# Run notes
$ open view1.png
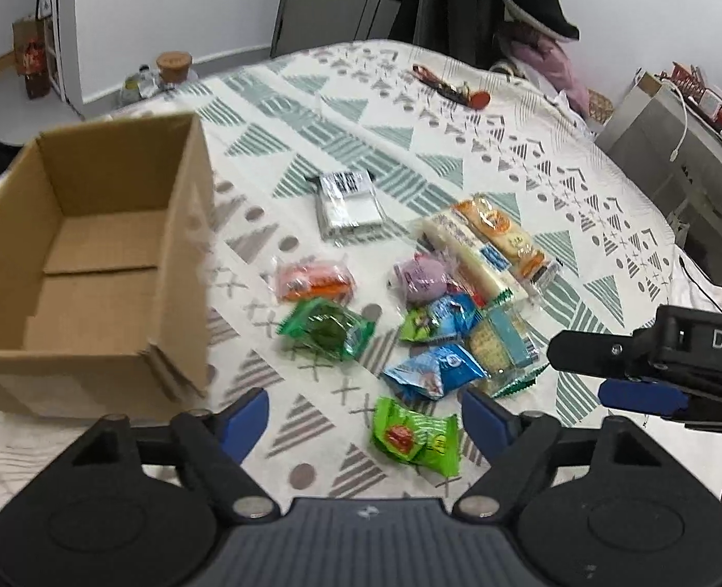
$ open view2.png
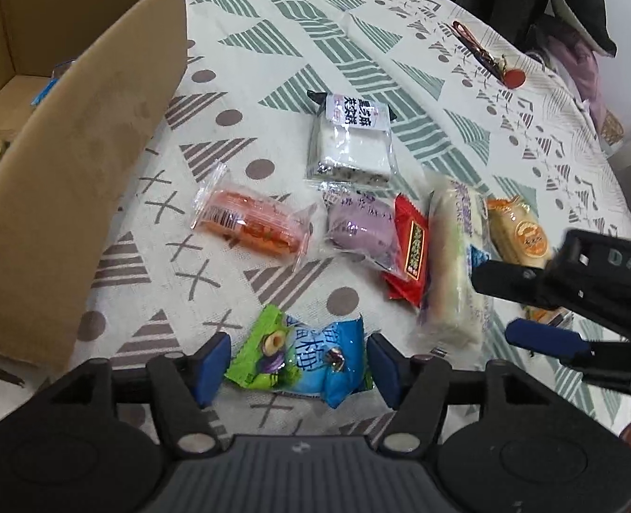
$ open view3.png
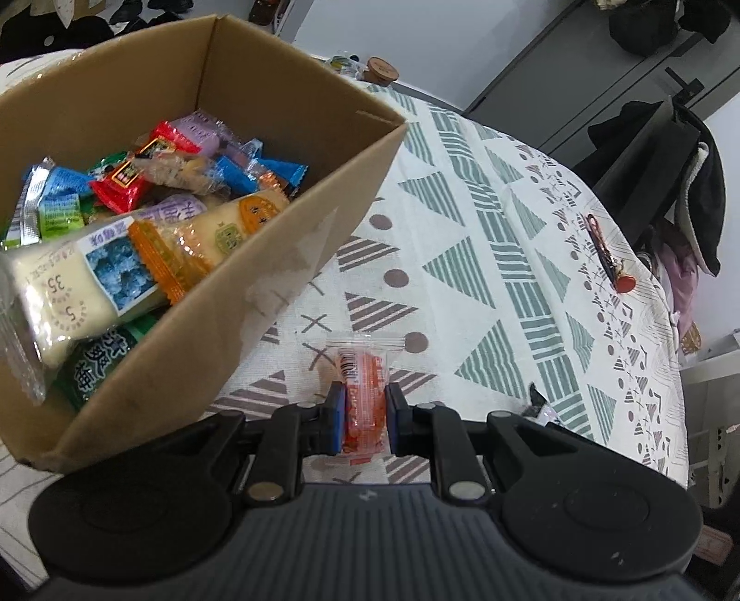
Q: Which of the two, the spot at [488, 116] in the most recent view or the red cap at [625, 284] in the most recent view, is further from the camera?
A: That would be the spot at [488, 116] in the most recent view.
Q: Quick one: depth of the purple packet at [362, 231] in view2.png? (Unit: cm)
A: Maybe 18.2 centimetres.
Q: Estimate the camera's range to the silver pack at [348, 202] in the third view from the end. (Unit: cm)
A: 33.8 centimetres.
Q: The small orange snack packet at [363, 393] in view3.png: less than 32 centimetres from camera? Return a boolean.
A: true
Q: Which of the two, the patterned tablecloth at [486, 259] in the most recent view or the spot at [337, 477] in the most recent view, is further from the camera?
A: It's the patterned tablecloth at [486, 259] in the most recent view.
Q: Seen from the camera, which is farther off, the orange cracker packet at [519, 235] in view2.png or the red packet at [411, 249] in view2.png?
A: The farther one is the orange cracker packet.
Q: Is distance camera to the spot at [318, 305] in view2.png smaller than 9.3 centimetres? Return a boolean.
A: false
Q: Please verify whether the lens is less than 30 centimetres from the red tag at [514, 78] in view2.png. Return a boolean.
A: false
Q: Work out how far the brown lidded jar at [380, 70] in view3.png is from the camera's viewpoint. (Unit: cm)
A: 102.4 centimetres from the camera.
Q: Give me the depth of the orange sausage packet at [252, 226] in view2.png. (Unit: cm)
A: The depth is 16.8 centimetres.
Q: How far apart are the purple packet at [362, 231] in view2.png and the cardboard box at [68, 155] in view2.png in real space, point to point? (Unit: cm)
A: Straight line: 14.0 centimetres.
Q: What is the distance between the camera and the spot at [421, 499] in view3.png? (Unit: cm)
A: Its depth is about 5.8 centimetres.
